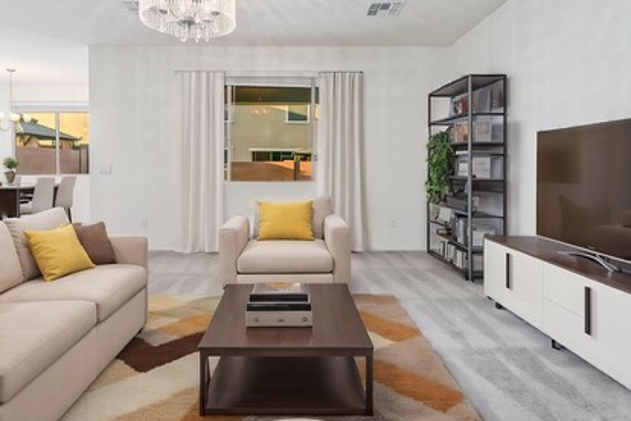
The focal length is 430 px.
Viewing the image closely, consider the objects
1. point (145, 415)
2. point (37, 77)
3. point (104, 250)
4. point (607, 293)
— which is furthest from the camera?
point (37, 77)

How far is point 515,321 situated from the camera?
3293mm

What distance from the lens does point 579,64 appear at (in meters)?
3.16

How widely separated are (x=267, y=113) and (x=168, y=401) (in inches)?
166

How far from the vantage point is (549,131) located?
3124 millimetres

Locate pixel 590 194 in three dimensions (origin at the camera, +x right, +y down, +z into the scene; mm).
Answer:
(1681, -112, 2727)

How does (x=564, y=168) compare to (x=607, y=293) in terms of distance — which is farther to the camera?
(x=564, y=168)

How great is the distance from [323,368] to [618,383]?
5.09 ft

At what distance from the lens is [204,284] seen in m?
4.09

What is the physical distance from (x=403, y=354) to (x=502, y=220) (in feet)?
7.92

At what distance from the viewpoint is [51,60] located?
601 centimetres

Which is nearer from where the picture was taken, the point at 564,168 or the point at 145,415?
the point at 145,415

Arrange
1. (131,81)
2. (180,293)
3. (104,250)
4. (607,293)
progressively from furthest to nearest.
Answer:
(131,81)
(180,293)
(104,250)
(607,293)

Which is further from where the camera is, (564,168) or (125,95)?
(125,95)

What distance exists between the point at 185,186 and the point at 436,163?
3144mm

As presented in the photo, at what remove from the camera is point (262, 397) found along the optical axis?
2.02m

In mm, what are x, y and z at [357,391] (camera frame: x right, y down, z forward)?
(191, 849, 2127)

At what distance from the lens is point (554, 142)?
3.08 meters

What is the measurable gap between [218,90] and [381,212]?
2.69 meters

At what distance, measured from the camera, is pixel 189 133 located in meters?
5.43

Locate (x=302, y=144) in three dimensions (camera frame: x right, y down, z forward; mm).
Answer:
(-189, -914, 5707)

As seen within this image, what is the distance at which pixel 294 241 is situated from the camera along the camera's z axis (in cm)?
396

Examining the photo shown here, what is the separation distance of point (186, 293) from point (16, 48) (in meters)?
4.42
